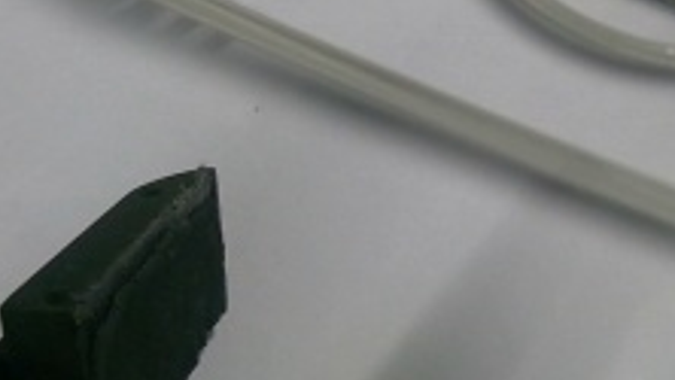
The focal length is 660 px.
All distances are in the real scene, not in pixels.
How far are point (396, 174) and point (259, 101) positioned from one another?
4.7cm

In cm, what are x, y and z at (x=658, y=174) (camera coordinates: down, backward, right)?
(-0.5, -19.0, 9.8)

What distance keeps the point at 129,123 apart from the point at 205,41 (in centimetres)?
3.6

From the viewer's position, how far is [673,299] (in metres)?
0.170

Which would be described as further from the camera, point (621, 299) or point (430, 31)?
point (430, 31)

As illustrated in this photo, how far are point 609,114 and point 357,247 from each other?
0.306ft

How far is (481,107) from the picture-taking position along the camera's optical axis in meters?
0.200

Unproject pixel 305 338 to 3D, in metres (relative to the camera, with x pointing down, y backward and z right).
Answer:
(0.036, -0.164, -0.007)

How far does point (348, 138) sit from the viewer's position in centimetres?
19.4

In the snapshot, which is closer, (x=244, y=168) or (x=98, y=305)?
(x=98, y=305)

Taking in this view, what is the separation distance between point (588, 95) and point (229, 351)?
133mm

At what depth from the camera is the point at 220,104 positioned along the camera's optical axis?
0.651 ft

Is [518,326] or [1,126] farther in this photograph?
[1,126]

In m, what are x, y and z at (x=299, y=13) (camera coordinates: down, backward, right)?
(-0.058, -0.218, -0.012)

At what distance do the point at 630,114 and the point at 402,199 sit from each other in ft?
0.269

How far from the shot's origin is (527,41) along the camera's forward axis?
0.707 ft

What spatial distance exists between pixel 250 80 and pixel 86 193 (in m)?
0.056

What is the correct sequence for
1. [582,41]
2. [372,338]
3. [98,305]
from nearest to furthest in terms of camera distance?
[98,305], [372,338], [582,41]

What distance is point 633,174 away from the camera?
0.609 ft

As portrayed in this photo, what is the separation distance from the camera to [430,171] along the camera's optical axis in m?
0.188

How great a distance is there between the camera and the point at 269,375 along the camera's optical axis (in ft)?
0.524

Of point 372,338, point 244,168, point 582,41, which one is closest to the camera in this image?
point 372,338

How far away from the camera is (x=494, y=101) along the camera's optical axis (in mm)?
202
